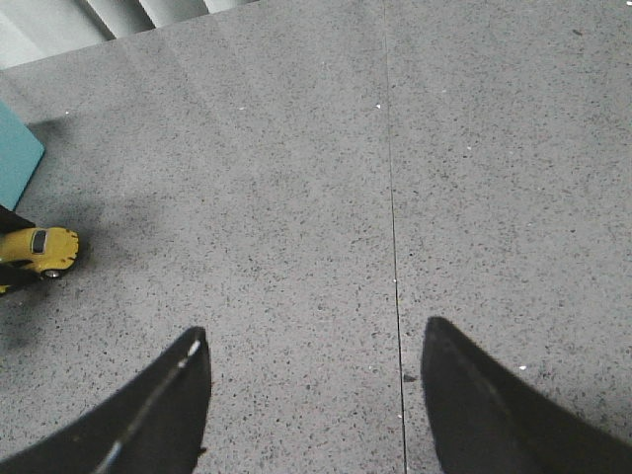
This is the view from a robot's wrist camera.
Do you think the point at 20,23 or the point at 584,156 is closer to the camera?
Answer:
The point at 584,156.
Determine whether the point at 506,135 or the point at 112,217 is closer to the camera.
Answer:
The point at 506,135.
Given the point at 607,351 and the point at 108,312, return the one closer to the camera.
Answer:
The point at 607,351.
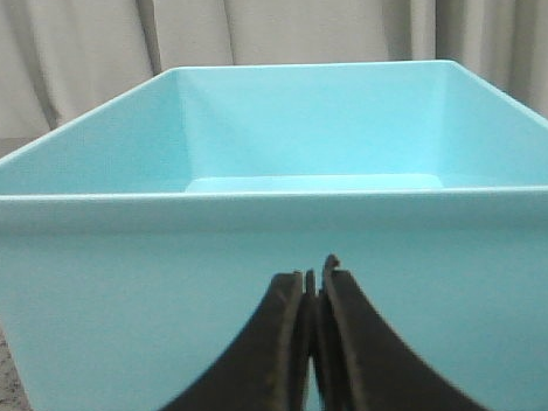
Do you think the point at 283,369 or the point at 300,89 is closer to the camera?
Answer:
The point at 283,369.
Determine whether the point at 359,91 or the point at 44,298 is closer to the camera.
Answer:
The point at 44,298.
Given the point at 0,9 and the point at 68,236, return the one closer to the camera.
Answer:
The point at 68,236.
